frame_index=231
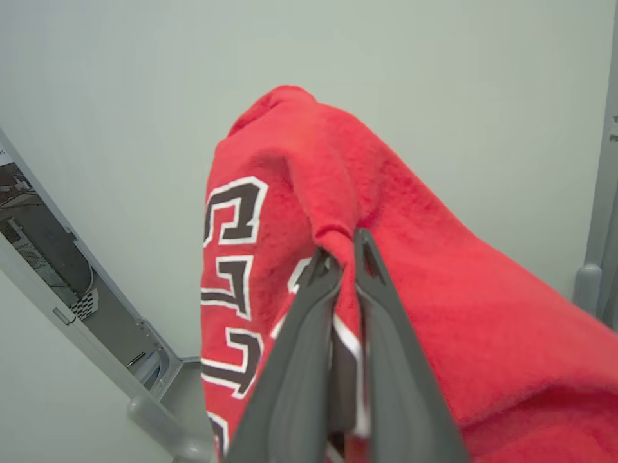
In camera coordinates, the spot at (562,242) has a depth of 470 mm.
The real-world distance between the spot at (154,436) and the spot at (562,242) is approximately 799 mm.
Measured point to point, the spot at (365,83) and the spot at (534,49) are 208 mm apart.
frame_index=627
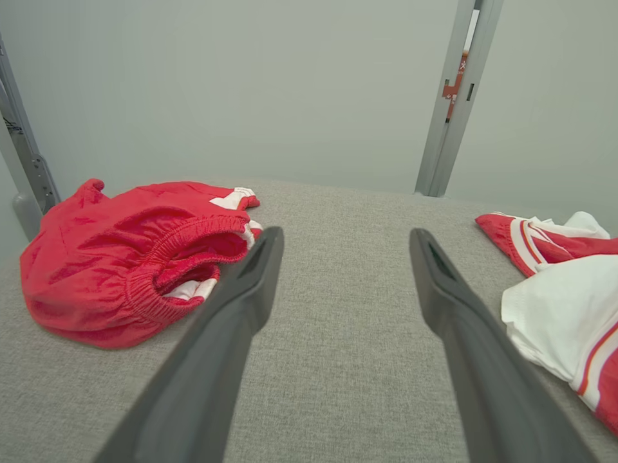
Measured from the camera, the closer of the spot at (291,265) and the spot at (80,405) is the spot at (80,405).
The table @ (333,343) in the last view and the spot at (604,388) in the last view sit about 179 mm from each other.
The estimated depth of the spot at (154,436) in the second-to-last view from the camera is 601 mm.
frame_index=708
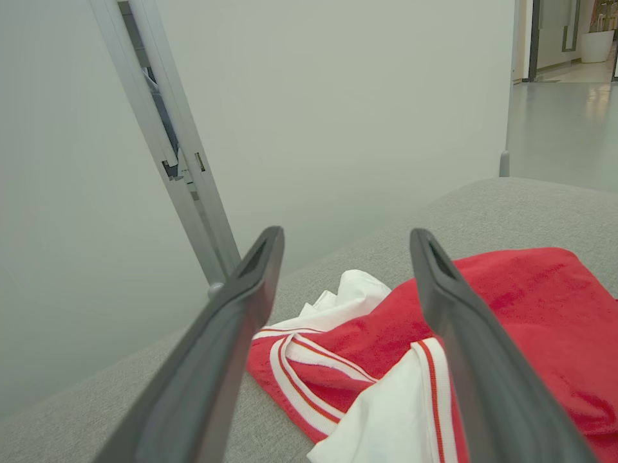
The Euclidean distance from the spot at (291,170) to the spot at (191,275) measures 289 mm.
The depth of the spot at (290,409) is 229 mm.
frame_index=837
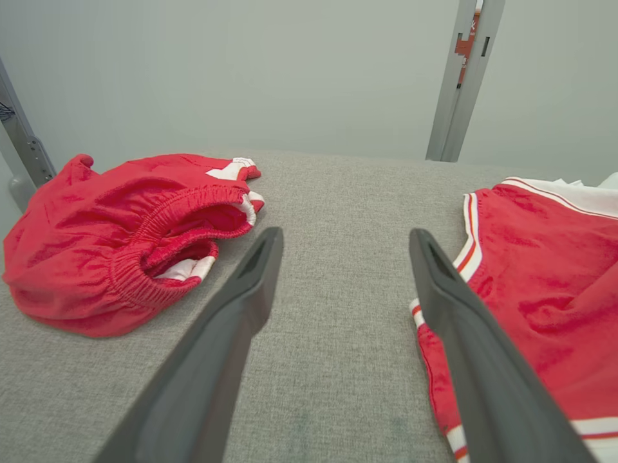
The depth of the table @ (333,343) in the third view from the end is 225 mm.
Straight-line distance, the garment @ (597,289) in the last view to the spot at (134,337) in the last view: 291 mm.
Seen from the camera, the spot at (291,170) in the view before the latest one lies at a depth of 653 mm.
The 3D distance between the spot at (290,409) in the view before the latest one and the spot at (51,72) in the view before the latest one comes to 527 mm.
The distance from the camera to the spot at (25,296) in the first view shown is 442 mm.
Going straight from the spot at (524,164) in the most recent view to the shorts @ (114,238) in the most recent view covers 780 mm.
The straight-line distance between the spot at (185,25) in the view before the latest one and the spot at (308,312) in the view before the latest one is 479 mm.
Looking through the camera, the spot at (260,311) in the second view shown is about 85 mm away.
